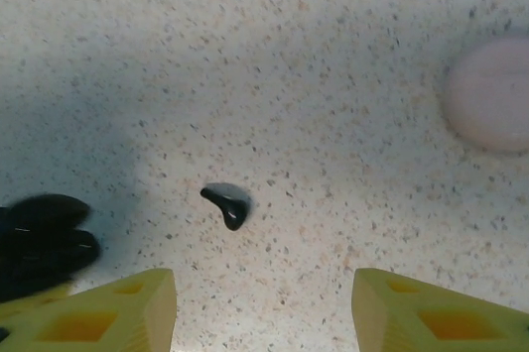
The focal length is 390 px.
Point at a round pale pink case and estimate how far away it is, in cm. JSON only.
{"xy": [513, 93], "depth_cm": 15.3}
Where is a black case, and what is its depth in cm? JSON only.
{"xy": [235, 216], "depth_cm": 20.8}
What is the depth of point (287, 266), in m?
0.20
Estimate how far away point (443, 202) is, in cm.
17.5
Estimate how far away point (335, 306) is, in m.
0.19
